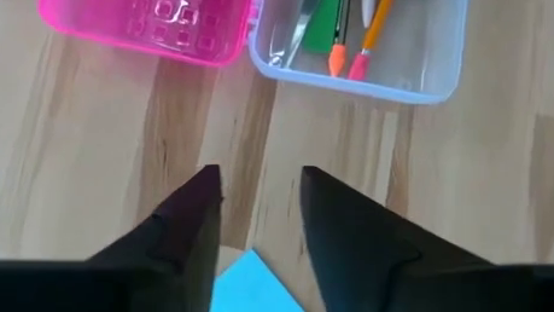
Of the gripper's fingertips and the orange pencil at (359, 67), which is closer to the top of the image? the orange pencil at (359, 67)
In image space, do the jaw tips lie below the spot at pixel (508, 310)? no
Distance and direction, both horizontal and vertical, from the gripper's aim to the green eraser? 5 centimetres right, 2 centimetres up
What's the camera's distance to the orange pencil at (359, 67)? 27 centimetres
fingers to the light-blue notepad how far 18 centimetres
